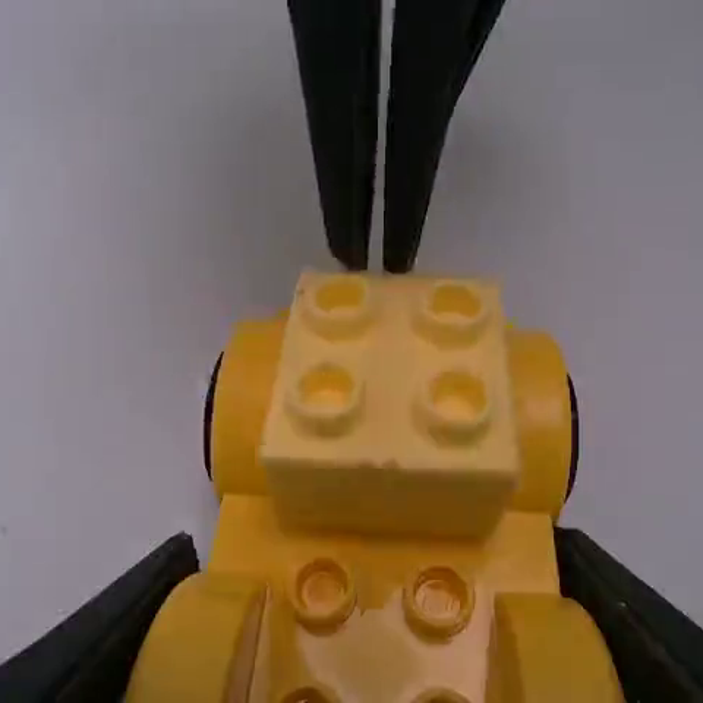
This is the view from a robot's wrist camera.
Lining up the fingers on the pale yellow four-stud block @ (x=388, y=397) means moving them 2mm to the right and 35mm up.
